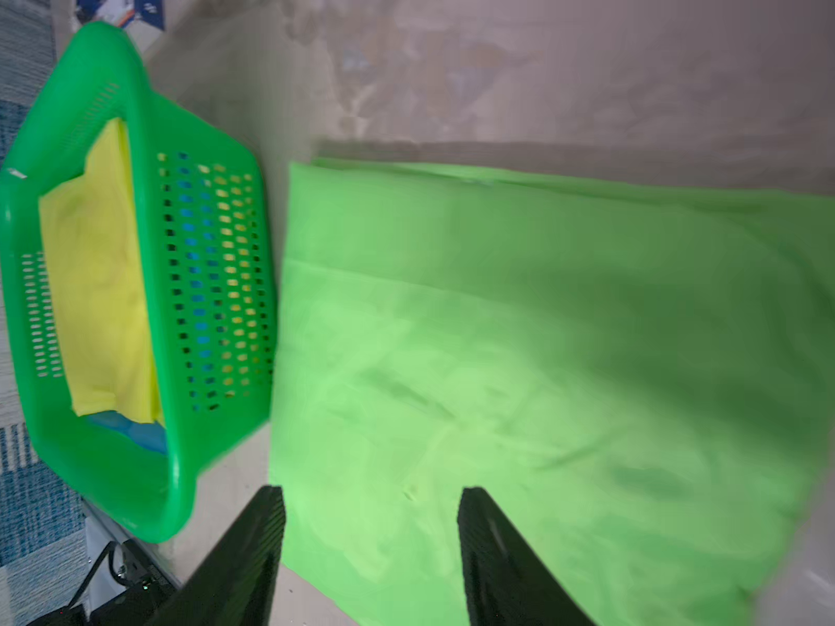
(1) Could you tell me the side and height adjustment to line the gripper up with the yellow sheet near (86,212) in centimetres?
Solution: 22cm left, 3cm up
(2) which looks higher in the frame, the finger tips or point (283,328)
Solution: point (283,328)
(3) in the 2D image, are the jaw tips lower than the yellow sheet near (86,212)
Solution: yes
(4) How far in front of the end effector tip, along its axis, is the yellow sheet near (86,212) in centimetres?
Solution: 21cm
